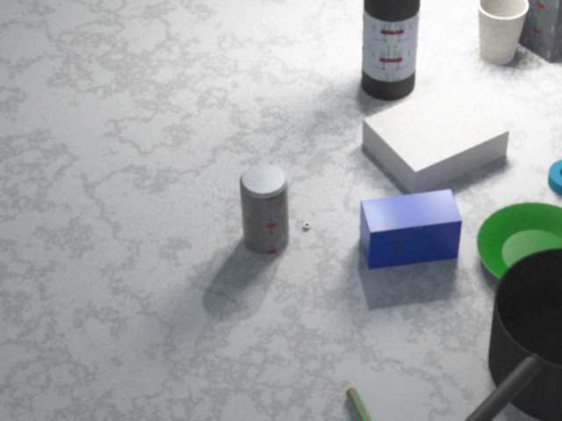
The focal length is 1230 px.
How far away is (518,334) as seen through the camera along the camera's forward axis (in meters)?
1.62

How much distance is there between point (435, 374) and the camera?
1.58 m

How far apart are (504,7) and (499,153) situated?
299mm

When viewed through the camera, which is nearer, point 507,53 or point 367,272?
point 367,272

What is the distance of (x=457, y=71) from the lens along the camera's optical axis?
6.617 feet

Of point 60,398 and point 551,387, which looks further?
point 60,398

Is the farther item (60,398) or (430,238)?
(430,238)

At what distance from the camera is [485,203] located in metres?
1.80

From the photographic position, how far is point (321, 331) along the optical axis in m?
1.63

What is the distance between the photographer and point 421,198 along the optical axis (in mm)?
1700

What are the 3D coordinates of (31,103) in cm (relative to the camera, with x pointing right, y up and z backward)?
(-40.5, 17.3, -198.5)

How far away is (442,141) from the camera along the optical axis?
1822 millimetres

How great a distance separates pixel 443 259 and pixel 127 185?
48.6 cm

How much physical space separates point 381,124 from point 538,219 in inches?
10.95

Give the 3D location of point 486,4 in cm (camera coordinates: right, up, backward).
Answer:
(33.6, 33.8, -201.0)

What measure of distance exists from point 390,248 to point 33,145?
60.3 cm

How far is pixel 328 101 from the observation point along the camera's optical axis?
1971mm
